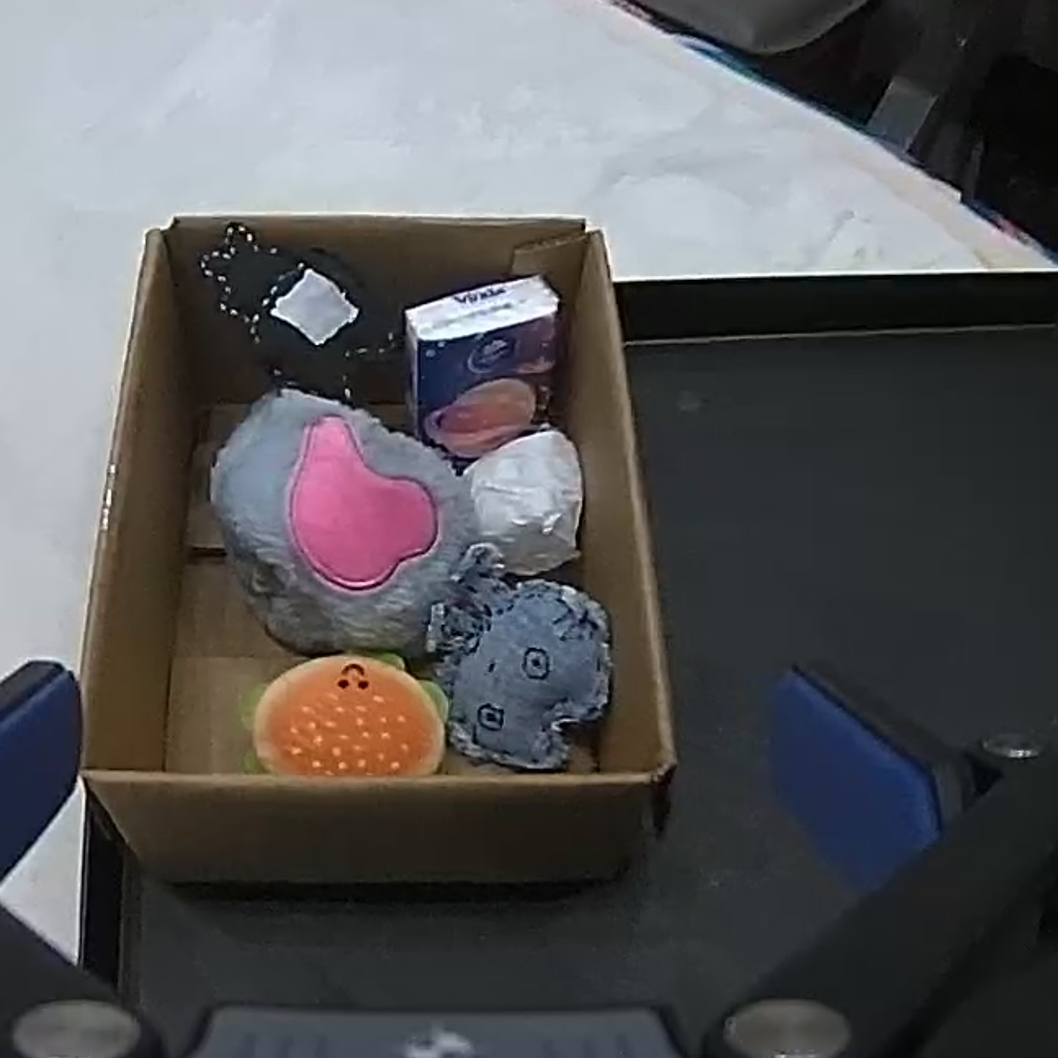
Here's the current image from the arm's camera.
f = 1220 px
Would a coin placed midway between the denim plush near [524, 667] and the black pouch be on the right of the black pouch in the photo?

yes

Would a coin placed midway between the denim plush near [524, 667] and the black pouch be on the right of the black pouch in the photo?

yes

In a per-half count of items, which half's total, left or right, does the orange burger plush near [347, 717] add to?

left

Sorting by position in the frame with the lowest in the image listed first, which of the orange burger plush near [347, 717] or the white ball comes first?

the orange burger plush

